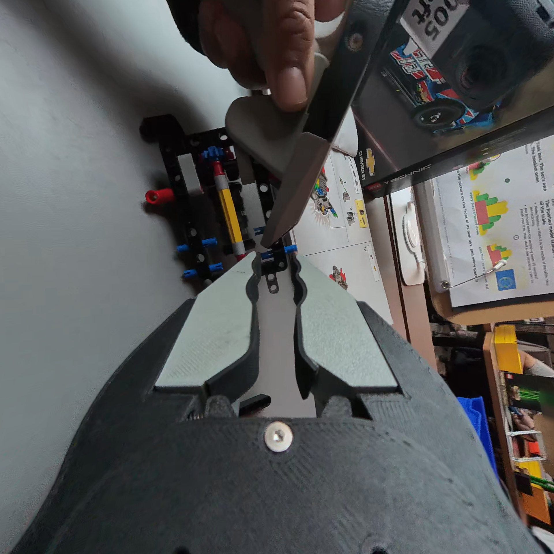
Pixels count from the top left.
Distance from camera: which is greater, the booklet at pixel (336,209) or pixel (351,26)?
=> booklet at pixel (336,209)
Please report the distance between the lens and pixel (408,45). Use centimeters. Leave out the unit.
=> 31.1
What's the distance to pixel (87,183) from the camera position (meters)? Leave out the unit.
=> 0.119
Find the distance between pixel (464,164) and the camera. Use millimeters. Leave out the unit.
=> 311
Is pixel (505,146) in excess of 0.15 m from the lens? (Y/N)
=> Y.
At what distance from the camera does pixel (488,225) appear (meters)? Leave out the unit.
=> 0.362
